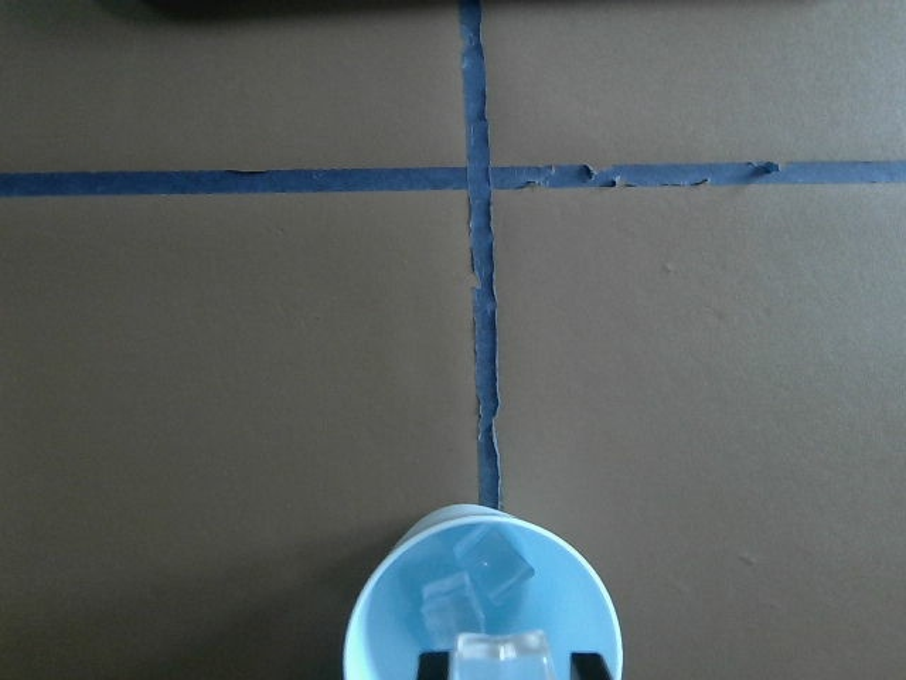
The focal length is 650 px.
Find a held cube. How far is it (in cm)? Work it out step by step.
Location: (500, 655)
Edge pixels: (450, 655), (551, 655)
Apparent span = 551 - 450 = 101 px
Real span ≈ 2.6 cm
Depth = focal length * real span / apparent span = 650 * 2.6 / 101 = 16.7 cm
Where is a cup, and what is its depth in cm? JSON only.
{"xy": [371, 624], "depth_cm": 21.7}
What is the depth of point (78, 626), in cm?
25.2
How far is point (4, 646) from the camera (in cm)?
25.0
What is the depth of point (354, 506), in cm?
26.3
